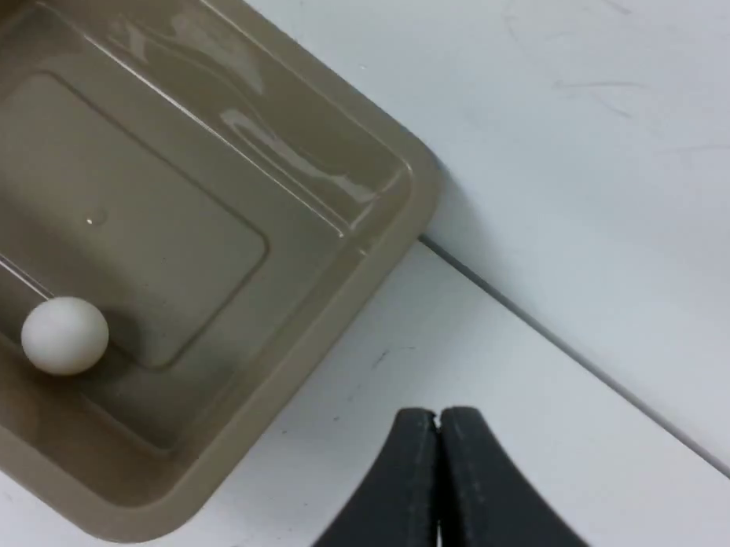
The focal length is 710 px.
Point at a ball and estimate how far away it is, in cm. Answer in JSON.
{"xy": [66, 332], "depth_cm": 34.2}
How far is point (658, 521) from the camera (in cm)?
10.7
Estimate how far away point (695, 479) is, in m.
0.095
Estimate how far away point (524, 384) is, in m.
0.426
